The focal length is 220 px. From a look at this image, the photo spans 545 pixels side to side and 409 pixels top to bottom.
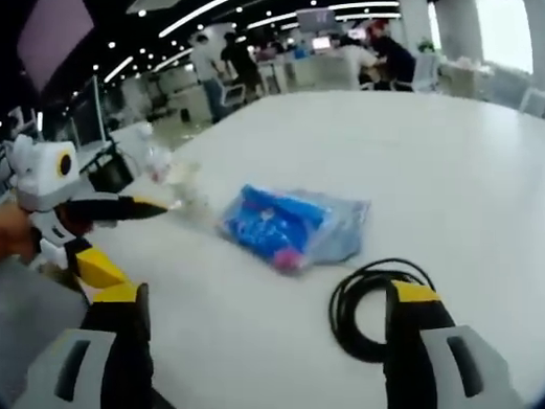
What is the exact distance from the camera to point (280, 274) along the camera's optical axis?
0.848ft

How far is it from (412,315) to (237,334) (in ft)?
0.623

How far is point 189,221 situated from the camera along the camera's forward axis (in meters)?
0.382

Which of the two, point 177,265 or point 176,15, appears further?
point 176,15

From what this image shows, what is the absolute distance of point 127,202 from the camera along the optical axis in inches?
8.30

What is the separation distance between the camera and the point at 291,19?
3.945m

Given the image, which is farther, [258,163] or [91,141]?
[91,141]

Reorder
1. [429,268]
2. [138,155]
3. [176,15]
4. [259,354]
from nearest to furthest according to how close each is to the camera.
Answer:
[259,354], [429,268], [138,155], [176,15]

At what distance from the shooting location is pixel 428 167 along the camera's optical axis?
345 millimetres

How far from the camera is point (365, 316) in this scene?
0.623 ft

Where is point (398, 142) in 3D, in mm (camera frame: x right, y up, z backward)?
(292, 138, -442)

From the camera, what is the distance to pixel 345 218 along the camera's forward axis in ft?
0.960

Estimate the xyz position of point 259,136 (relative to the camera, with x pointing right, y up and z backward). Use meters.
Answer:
(-0.037, 0.203, -0.643)

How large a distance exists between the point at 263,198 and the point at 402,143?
364 mm

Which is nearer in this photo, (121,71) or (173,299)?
(173,299)

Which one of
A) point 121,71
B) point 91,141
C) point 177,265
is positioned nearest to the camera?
point 177,265

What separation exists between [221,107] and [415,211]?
3445mm

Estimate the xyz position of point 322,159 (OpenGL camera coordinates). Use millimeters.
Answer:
(106, 93, -451)

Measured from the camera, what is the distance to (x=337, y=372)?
0.151 meters

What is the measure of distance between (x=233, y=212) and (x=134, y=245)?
211mm

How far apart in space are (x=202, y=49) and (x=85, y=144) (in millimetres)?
3093

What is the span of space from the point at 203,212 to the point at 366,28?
573.6 cm

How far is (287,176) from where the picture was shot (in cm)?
43.1
